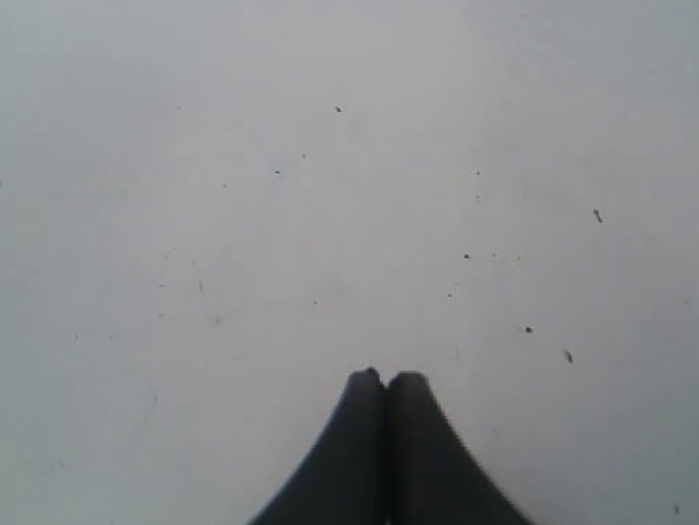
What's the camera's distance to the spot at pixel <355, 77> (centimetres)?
Looks like 35.2 cm.
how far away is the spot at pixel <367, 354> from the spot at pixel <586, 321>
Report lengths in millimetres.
I get 83 mm.
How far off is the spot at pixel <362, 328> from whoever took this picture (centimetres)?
Its depth is about 25.3 cm.
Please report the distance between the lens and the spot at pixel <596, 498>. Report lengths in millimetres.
The spot at pixel <596, 498> sits about 216 mm away.
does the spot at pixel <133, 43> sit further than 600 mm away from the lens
No.
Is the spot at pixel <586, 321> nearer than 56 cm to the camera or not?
Yes.
